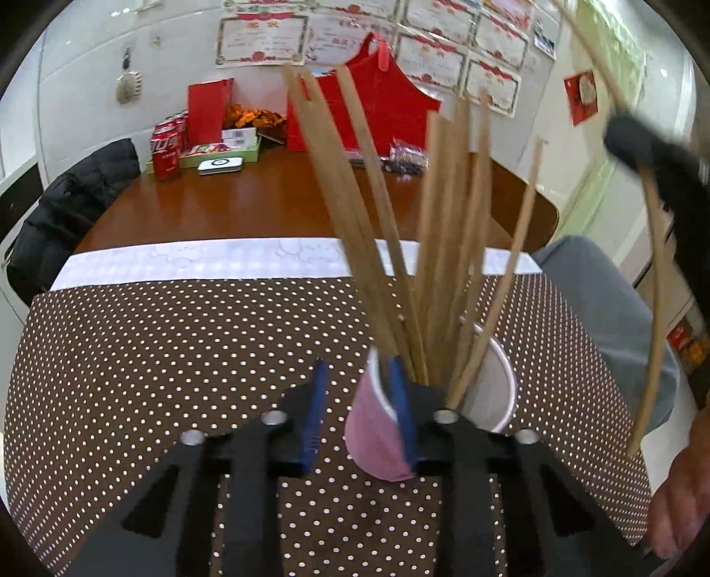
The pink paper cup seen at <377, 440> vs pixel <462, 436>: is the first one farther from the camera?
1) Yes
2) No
1) Yes
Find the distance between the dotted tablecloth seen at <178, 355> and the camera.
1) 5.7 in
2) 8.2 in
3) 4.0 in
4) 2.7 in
2) 8.2 in
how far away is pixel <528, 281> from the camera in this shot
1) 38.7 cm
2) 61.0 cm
1) 38.7 cm
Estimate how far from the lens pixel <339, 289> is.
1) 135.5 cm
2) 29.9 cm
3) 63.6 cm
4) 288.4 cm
2) 29.9 cm
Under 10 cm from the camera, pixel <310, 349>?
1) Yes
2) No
2) No
